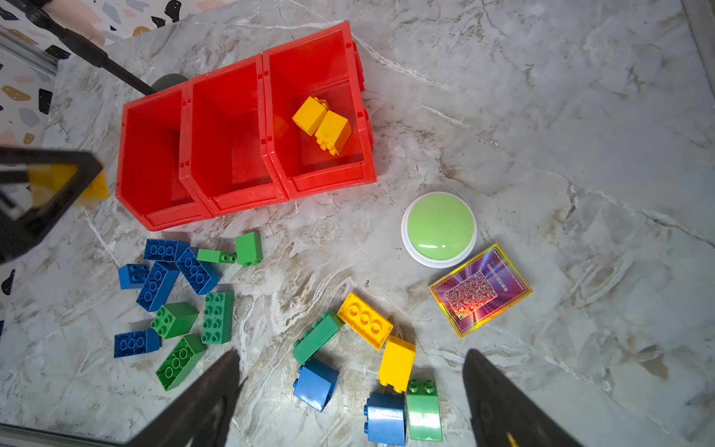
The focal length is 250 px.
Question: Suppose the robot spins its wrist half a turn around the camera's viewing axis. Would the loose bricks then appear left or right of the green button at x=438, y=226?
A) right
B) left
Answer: A

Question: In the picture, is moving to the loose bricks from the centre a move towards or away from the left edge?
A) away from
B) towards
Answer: B

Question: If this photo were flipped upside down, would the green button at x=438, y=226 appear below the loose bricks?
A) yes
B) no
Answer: A

